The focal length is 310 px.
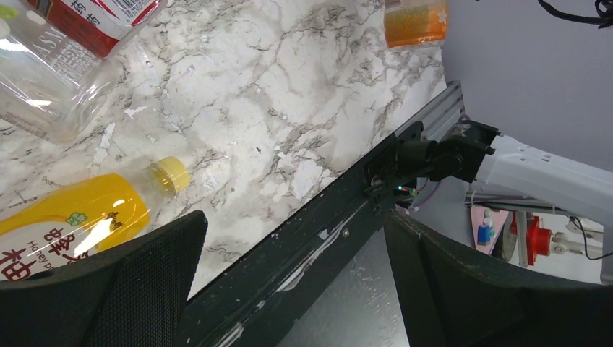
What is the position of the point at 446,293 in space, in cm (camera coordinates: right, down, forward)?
(3.7, 3.2, 8.5)

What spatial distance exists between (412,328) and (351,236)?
358mm

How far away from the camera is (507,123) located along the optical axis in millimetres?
692

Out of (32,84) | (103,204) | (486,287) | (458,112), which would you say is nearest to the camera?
(486,287)

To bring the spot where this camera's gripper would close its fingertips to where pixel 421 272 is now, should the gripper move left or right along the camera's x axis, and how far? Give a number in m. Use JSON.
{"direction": "right", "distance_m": 0.044}

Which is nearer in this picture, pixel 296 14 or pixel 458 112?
pixel 296 14

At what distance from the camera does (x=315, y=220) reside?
1.372 ft

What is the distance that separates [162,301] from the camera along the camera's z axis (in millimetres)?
105

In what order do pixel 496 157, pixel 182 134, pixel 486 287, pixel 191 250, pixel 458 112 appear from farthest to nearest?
pixel 458 112 → pixel 496 157 → pixel 182 134 → pixel 191 250 → pixel 486 287

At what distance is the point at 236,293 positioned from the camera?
0.338 m

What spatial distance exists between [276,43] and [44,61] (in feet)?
0.771

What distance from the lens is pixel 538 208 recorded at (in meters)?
0.697

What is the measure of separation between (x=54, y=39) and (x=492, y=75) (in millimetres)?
738

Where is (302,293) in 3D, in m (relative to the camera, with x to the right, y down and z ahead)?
(-0.009, 0.150, 0.403)

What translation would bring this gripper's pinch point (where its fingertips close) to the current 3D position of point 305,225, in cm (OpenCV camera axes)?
(0.2, 4.3, 25.7)

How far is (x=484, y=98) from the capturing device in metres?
0.698

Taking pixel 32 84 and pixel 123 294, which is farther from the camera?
pixel 32 84

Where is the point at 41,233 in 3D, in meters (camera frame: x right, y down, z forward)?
(-0.153, 0.032, 0.177)

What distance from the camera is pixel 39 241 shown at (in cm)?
17.5

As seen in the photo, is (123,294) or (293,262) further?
(293,262)

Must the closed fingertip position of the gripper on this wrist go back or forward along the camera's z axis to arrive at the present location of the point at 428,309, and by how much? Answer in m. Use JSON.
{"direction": "back", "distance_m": 0.052}

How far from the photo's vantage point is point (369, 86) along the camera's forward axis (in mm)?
489

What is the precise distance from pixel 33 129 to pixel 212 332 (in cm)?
23.9

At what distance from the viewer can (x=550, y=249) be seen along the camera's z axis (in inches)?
49.15

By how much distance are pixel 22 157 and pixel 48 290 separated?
0.700ft

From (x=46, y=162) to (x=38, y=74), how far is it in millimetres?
81

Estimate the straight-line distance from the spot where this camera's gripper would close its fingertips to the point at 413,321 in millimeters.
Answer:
67
